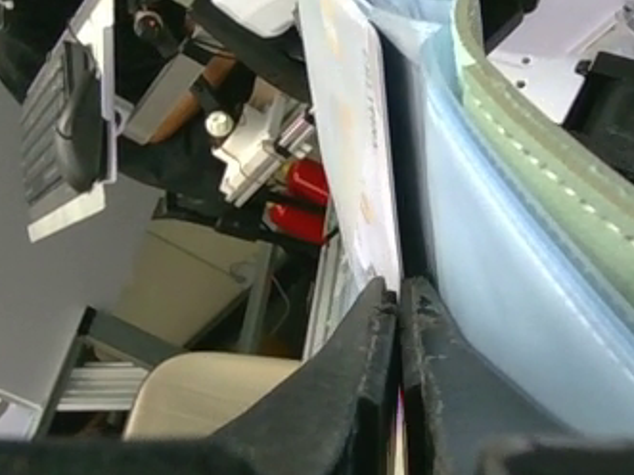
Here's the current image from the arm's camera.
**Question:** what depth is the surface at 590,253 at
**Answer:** I'd say 9.9 centimetres.

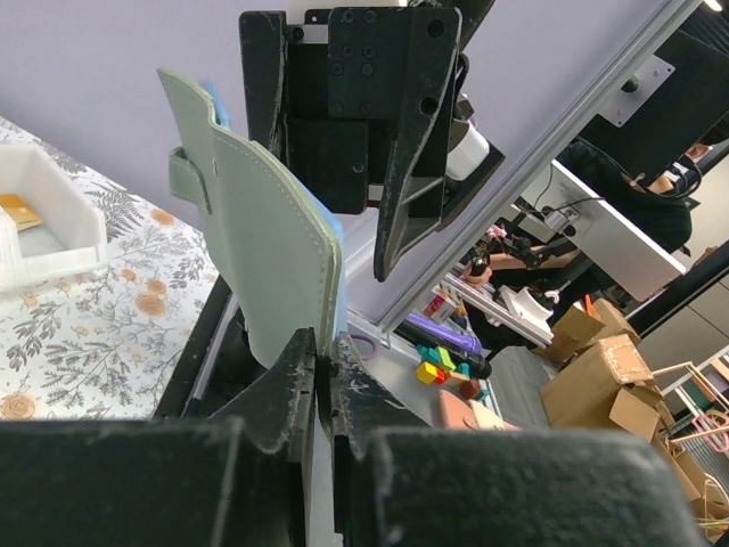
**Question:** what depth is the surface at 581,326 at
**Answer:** I'd say 379.0 centimetres.

